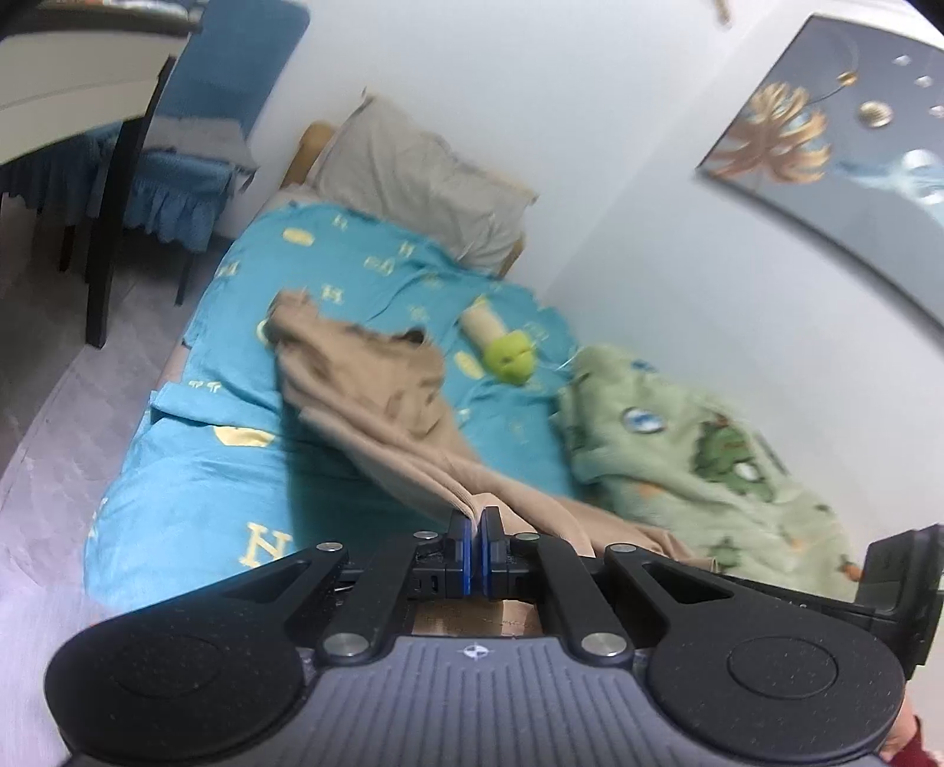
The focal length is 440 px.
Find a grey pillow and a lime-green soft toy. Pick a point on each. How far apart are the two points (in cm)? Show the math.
Grey pillow: pixel (395, 171), depth: about 114.5 cm
Lime-green soft toy: pixel (509, 360), depth: about 90.5 cm
Difference across the image: about 67.1 cm
Depth difference = 114.5 - 90.5 = 24.0 cm
Total distance = sqrt(difference across the image^2 + depth difference^2) = sqrt(67.1^2 + 24.0^2) = 71.3 cm
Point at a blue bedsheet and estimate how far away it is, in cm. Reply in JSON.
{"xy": [224, 485], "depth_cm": 38.8}
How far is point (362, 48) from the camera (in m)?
1.020
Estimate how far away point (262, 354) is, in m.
0.559
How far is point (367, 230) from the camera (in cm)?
107.2
